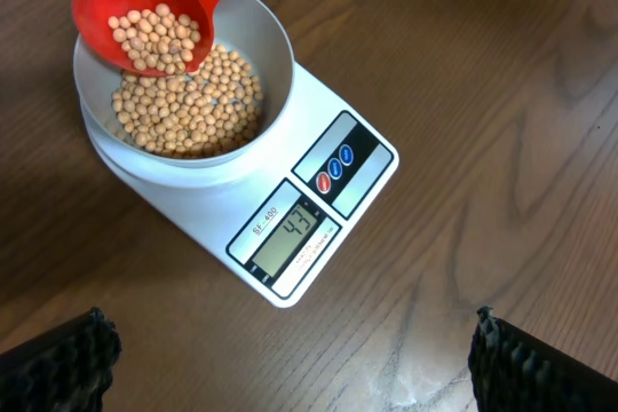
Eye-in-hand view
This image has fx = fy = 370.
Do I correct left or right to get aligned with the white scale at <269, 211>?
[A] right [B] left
B
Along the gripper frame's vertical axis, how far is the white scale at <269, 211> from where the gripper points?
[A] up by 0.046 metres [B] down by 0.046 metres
B
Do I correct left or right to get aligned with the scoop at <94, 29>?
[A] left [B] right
A
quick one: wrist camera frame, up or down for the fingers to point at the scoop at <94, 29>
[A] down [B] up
B
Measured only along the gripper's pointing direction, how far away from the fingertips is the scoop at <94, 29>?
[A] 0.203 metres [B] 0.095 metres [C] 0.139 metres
C
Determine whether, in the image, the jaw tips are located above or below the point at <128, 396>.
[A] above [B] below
A
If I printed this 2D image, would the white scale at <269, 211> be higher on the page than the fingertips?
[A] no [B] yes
B
